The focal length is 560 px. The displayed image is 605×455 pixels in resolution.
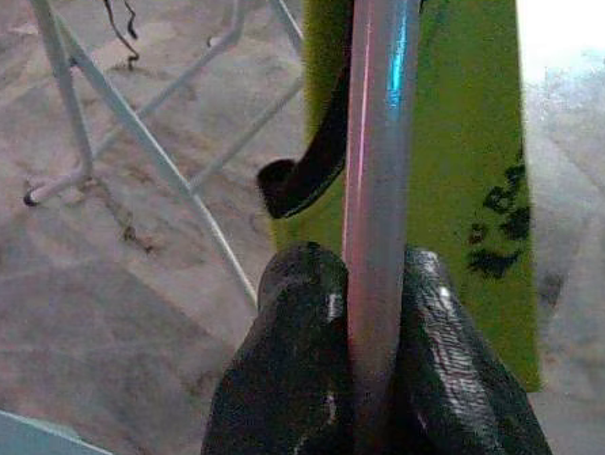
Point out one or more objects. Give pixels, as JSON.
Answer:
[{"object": "hanger", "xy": [380, 118]}]

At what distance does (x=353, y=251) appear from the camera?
0.069m

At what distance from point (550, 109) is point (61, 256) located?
0.947 meters

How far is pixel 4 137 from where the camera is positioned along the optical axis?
1.249 m

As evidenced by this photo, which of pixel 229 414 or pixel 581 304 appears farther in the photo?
pixel 581 304

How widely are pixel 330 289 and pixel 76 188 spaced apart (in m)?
1.128

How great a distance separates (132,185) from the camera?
1083 millimetres

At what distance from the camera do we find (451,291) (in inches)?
2.92

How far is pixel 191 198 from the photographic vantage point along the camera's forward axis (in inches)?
33.53

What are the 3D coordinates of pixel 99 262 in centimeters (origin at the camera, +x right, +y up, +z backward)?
(-36.0, -6.3, -98.0)

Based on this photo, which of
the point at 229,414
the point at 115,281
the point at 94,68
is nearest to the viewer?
the point at 229,414

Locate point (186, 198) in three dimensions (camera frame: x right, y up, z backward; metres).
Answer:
(-0.179, 0.044, -0.855)

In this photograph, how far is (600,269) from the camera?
0.826 m

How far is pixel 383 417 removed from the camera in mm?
65

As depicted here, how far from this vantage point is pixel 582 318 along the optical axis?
2.571ft

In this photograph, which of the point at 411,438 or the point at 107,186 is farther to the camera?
the point at 107,186

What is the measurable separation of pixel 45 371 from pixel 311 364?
0.930 metres

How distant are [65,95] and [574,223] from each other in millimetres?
792
